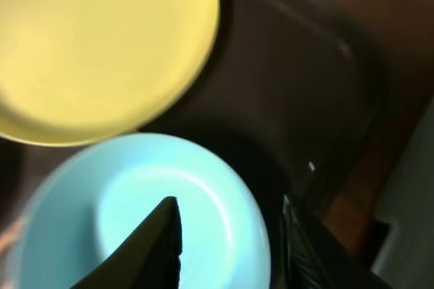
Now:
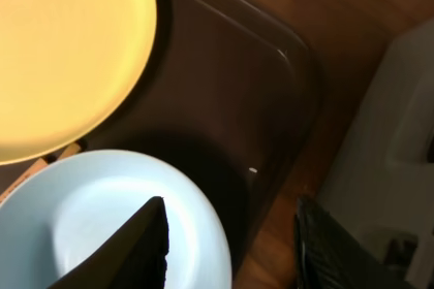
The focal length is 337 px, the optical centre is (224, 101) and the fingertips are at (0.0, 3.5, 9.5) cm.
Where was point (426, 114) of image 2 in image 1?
out of view
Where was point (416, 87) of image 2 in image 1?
out of view
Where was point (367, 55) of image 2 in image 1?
out of view
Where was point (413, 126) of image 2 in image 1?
out of view
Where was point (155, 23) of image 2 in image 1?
[217, 16]
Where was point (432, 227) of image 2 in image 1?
out of view
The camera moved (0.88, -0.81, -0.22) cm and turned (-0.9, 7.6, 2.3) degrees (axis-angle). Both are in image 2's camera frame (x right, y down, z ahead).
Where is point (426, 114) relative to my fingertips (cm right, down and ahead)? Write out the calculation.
Same point in image 1: out of view, so can't triangulate
Estimated depth ≈ 18.0 cm
Right of the camera = (x − centre x) × depth / focal length = (426 − 224) × 18.0 / 337 = 10.8 cm
Down from the camera = (y − centre y) × depth / focal length = (114 − 101) × 18.0 / 337 = 0.7 cm
From the fingertips = (right, down, depth) − fingertips = (10.8, 0.7, 18.0) − (0.0, 3.5, 9.5) = (10.8, -2.8, 8.5) cm
If I closed now, would that point be between the fingertips? no
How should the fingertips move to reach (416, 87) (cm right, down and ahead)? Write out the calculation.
Same point in image 1: out of view, so can't triangulate
Estimated depth ≈ 19.6 cm
Right of the camera = (x − centre x) × depth / focal length = (416 − 224) × 19.6 / 337 = 11.2 cm
Down from the camera = (y − centre y) × depth / focal length = (87 − 101) × 19.6 / 337 = -0.8 cm
From the fingertips = (right, down, depth) − fingertips = (11.2, -0.8, 19.6) − (0.0, 3.5, 9.5) = (11.2, -4.3, 10.1) cm
If I closed now, would that point be between the fingertips? no
